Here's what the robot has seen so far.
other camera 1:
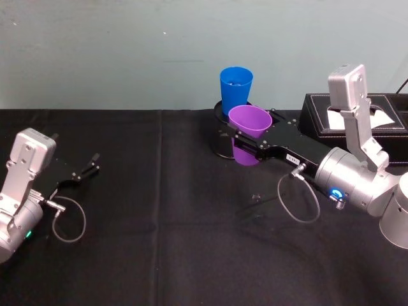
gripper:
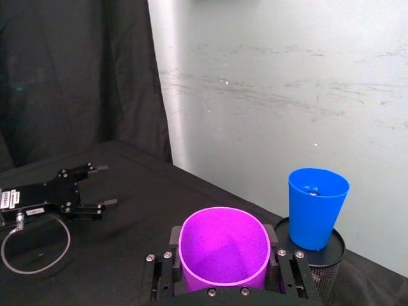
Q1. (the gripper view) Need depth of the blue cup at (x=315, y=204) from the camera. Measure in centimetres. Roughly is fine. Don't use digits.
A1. Twenty-six centimetres.

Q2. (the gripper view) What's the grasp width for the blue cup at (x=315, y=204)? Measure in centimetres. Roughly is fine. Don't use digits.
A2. Five centimetres.

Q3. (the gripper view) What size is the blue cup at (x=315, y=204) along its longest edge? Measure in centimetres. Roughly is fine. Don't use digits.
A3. Ten centimetres.

